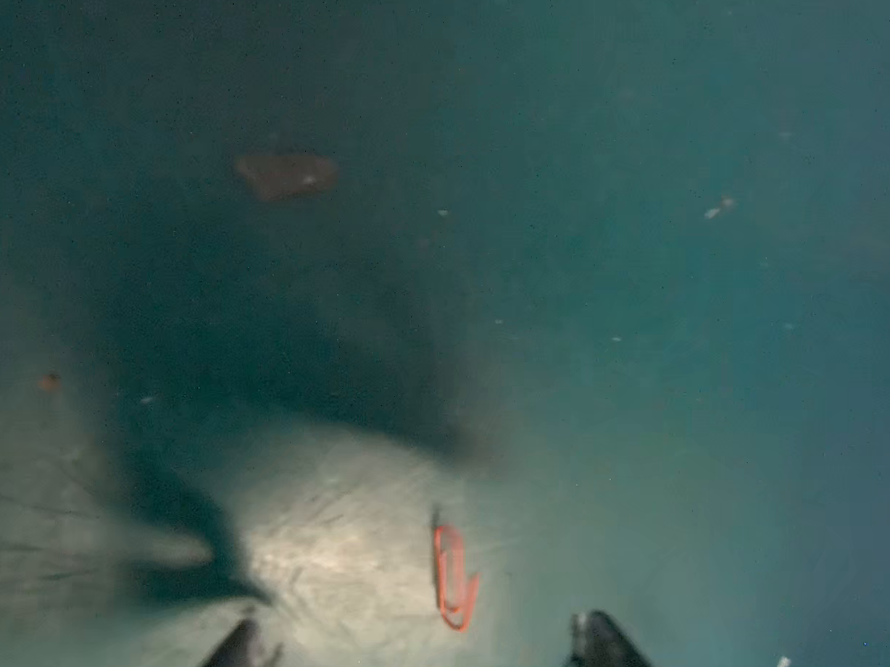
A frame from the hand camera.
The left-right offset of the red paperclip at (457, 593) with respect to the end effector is 9 mm to the right.
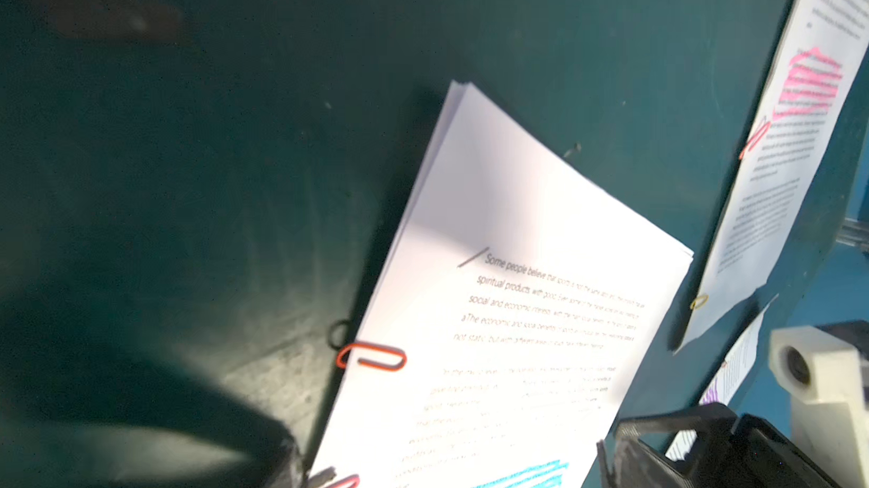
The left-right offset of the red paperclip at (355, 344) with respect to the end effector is 26 mm to the left.
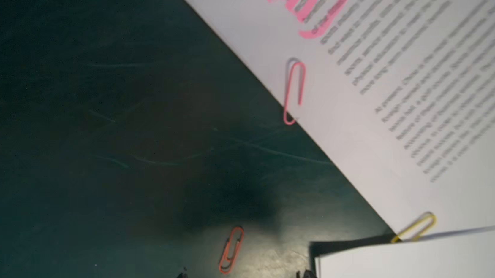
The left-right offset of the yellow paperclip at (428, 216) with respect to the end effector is 109 mm to the right.
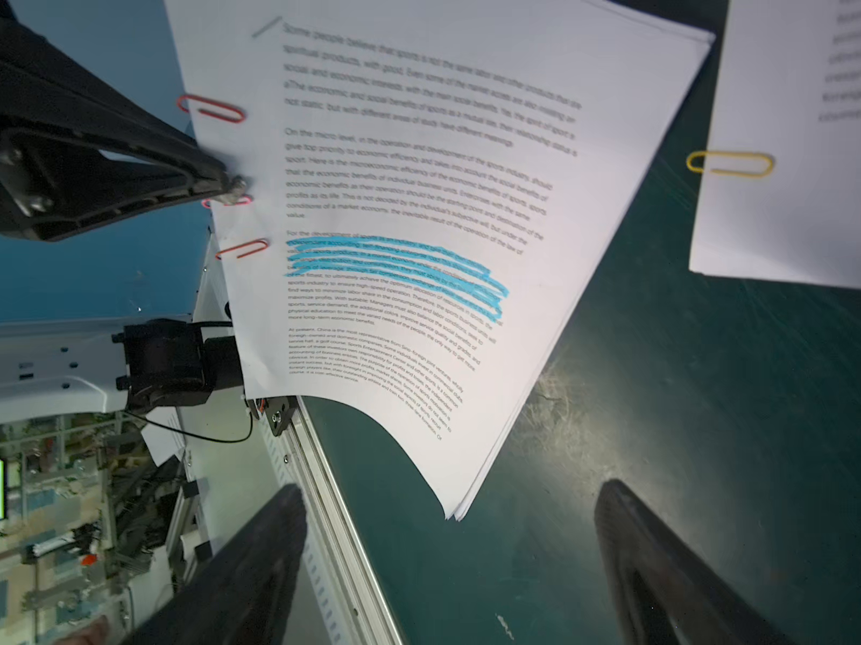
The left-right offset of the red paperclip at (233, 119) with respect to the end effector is 88 mm to the left.
